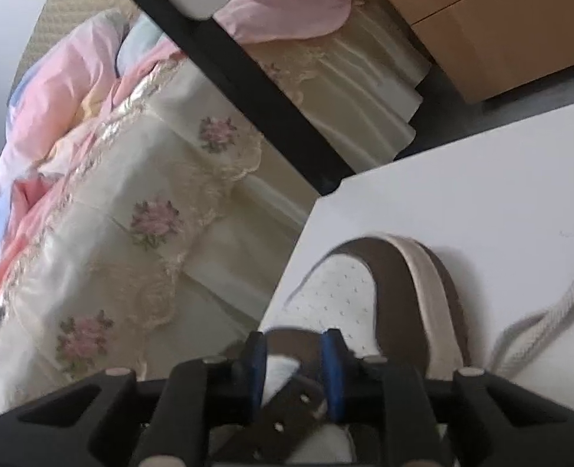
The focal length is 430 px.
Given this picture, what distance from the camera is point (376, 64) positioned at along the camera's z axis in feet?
2.719

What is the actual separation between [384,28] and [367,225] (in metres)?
0.753

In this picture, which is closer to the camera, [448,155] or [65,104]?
[448,155]

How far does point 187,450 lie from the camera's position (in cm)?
5.8

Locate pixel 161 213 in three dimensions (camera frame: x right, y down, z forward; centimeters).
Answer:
(-14.1, -2.3, 48.4)

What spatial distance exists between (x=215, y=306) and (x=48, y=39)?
1541mm

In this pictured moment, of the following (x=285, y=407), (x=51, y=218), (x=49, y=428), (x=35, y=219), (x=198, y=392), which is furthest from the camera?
(x=35, y=219)

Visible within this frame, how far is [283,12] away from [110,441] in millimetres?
762

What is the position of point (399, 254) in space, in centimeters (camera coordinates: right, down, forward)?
(5.8, 1.1, 22.1)

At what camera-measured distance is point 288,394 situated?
0.161 m

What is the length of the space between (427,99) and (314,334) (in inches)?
36.03

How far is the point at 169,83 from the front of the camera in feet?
1.845

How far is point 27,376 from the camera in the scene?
351 mm

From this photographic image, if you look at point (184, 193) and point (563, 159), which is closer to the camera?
point (563, 159)

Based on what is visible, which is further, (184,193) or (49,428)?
(184,193)

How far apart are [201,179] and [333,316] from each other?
364 mm

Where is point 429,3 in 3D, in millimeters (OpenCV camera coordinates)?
(267, -433, 720)

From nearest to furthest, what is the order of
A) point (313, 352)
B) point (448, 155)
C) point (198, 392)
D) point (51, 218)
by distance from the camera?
point (198, 392)
point (313, 352)
point (448, 155)
point (51, 218)

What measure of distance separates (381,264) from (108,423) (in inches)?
6.73

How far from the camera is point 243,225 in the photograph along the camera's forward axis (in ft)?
1.799

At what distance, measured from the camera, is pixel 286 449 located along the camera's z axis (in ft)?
0.469

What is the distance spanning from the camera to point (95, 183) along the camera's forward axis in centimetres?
47.5

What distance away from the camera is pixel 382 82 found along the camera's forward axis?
0.821 meters
